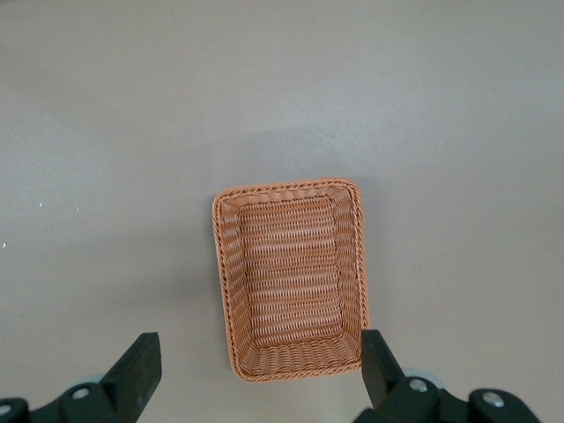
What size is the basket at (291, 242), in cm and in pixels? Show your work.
Real span: about 32.7 cm
Edges: (284, 183), (303, 376)
Span in the image = sqrt((303 - 284)^2 + (376 - 183)^2) = 194 px
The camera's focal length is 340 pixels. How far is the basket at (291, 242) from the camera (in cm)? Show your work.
Distance from the camera = focal length * real span / span in the image = 340 * 32.7 / 194 = 57.3 cm
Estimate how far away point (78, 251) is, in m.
0.622
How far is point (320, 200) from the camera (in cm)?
61.5
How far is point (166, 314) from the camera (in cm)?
63.8
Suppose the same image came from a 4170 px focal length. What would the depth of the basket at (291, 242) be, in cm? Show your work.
Distance from the camera = focal length * real span / span in the image = 4170 * 32.7 / 194 = 702.9 cm
